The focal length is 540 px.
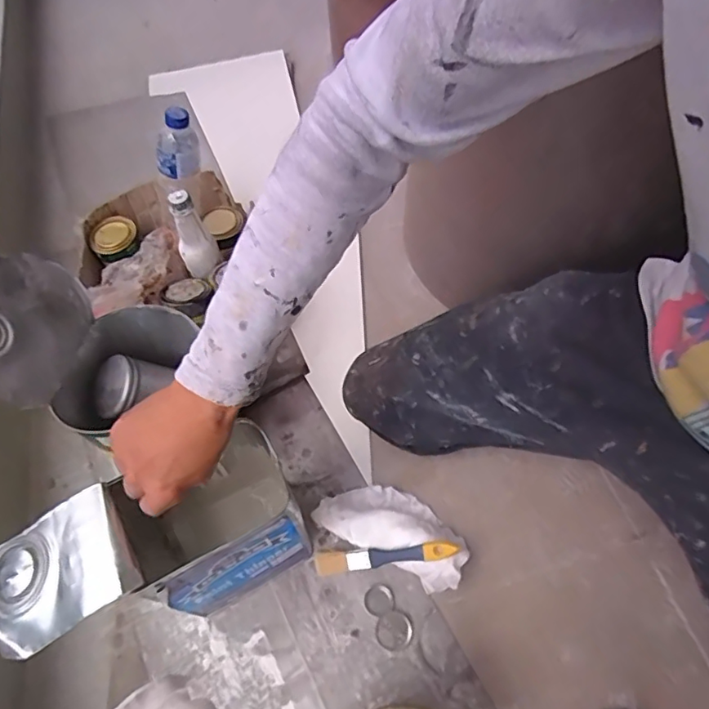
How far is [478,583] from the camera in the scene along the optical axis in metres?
0.66

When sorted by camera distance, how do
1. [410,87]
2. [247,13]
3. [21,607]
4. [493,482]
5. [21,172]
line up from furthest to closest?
[247,13] → [21,172] → [493,482] → [21,607] → [410,87]

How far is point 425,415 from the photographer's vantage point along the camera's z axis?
2.052 feet

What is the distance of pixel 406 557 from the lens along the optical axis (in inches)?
24.86

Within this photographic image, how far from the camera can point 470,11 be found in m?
0.27

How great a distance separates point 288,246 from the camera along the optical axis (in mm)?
378

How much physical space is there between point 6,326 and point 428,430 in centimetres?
45.6

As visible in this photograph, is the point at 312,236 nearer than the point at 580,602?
Yes

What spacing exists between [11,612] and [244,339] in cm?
30.5

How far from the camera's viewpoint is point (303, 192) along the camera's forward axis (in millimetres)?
362

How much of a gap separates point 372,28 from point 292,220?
0.13 m

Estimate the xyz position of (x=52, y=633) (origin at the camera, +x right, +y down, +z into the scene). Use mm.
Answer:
(-240, 222, 429)

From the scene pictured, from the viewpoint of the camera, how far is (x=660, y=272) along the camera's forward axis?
52.2 cm

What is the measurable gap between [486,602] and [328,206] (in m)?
0.52

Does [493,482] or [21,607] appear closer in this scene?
[21,607]

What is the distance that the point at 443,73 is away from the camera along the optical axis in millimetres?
297

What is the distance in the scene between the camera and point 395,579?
2.160 feet

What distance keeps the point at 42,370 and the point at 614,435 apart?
565 millimetres

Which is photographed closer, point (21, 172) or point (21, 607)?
point (21, 607)

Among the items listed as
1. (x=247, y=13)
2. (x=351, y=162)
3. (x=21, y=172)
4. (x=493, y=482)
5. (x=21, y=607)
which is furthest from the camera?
(x=247, y=13)

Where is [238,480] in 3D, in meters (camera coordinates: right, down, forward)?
(-0.144, 0.157, 0.673)

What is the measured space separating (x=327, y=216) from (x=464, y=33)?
14.0cm

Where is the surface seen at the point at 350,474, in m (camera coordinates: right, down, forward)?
(-0.005, 0.162, 0.732)
